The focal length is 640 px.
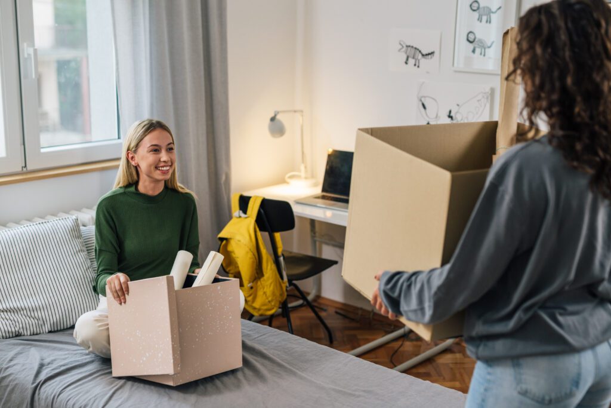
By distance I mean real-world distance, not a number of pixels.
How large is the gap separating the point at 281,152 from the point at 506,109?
8.53 feet

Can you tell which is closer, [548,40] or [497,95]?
[548,40]

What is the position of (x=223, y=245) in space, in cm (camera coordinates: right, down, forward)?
(-39, 20, 303)

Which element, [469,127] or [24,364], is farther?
[24,364]

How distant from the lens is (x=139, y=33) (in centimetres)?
295

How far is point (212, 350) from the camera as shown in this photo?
2002 mm

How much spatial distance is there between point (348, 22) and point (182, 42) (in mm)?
992

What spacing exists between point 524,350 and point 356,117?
8.86 feet

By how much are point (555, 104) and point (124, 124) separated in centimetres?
232

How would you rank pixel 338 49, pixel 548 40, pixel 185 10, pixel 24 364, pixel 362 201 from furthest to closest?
pixel 338 49
pixel 185 10
pixel 24 364
pixel 362 201
pixel 548 40

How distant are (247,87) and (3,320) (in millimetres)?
1890

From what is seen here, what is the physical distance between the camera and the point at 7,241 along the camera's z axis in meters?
2.38

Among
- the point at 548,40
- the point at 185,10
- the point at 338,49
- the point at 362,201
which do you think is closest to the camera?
the point at 548,40

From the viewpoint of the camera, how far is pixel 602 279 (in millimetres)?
1061

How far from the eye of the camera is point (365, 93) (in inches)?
142

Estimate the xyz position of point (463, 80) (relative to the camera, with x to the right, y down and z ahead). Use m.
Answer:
(0.79, -0.62, 3.22)

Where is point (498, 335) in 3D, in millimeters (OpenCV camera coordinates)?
(324, 220, 1080)

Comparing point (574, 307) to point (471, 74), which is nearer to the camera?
point (574, 307)

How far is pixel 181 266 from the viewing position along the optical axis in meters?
2.08

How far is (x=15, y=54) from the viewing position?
8.70 feet

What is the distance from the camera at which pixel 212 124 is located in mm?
3398

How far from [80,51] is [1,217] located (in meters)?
0.84

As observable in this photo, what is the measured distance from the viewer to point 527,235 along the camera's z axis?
101 cm
